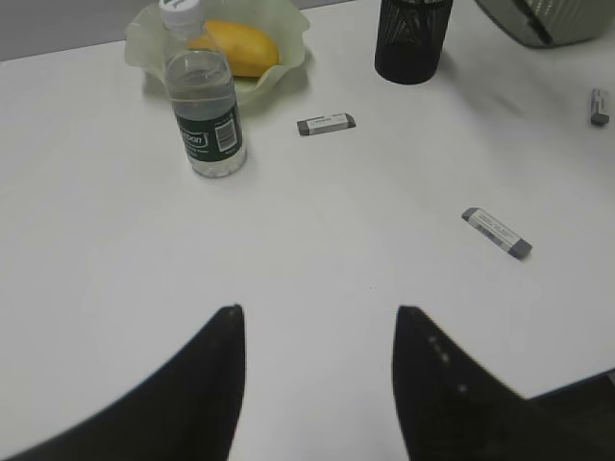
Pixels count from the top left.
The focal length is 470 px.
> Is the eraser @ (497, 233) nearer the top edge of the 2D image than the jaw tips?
yes
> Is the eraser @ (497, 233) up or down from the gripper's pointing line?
down
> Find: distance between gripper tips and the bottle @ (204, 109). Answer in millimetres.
336
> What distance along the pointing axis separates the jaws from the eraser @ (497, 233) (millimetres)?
293
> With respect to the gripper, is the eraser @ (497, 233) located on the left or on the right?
right
